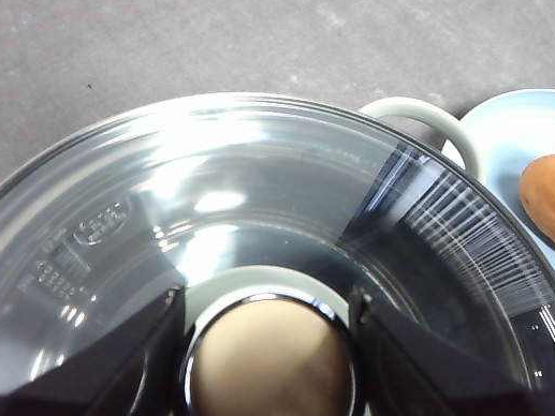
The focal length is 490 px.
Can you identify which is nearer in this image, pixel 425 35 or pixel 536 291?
pixel 536 291

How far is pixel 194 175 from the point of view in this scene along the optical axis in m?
0.21

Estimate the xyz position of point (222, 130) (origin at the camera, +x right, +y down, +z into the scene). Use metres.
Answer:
(-0.023, -0.033, 0.202)

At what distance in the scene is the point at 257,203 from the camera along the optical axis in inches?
8.62

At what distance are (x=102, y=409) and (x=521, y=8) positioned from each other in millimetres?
486

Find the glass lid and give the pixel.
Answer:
(238, 192)

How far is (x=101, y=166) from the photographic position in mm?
191

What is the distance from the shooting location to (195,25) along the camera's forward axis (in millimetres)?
397

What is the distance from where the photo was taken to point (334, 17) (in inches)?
16.38

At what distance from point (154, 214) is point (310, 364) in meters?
0.12

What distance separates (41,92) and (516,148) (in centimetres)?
36.0

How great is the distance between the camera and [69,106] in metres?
0.35

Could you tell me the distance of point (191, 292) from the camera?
0.14 meters

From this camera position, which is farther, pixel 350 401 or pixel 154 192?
pixel 154 192

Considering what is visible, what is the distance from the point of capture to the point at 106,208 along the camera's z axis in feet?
0.64

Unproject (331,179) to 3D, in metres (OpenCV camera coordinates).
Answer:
(0.023, -0.012, 0.213)

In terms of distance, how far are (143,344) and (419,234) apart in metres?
0.14

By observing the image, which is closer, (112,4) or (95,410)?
(95,410)
